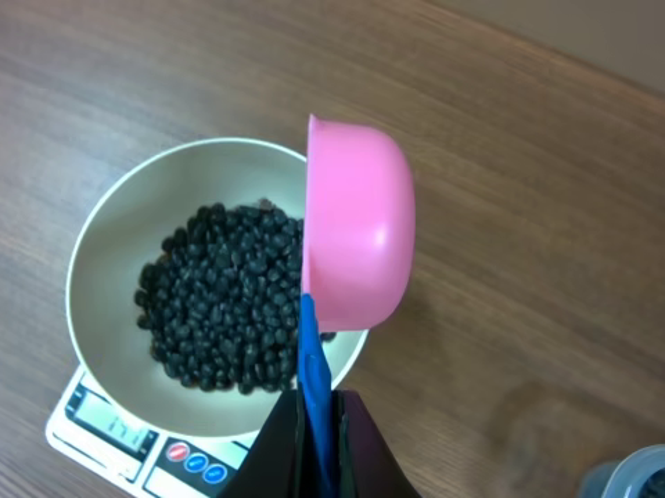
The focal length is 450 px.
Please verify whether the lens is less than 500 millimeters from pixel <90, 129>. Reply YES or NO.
YES
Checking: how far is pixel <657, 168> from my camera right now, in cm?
38.1 centimeters
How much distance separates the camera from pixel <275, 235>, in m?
0.296 meters
